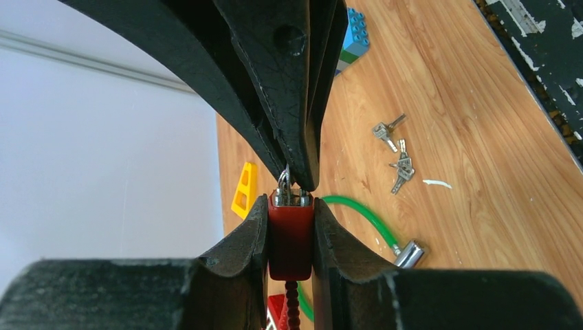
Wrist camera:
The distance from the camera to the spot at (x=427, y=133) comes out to 334 mm.
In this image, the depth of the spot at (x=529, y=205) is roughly 249 mm.
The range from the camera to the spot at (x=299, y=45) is 76 mm.
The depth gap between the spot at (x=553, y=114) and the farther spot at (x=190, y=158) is 608 mm.
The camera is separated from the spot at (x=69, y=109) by 729 mm.
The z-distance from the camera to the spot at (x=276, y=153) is 117 mm.
